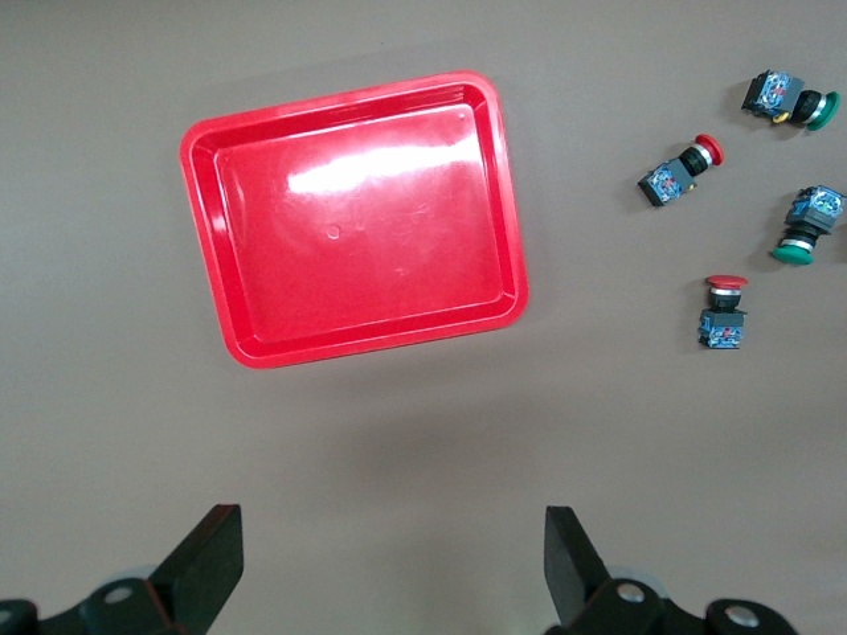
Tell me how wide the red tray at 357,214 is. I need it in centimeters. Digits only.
33.0
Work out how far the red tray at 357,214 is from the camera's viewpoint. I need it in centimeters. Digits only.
55.6
